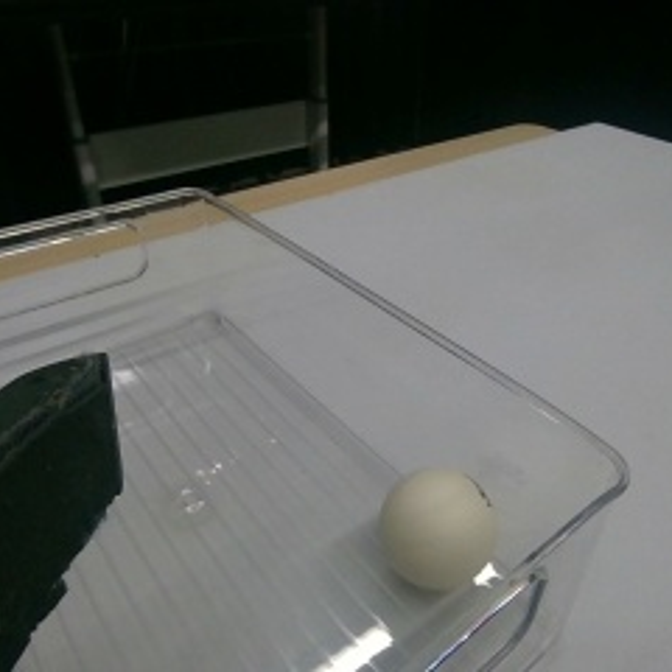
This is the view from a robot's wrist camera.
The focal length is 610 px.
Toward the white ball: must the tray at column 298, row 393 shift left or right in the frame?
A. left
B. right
B

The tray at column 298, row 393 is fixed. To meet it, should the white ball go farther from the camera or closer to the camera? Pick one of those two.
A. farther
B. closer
A

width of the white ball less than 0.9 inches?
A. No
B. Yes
A

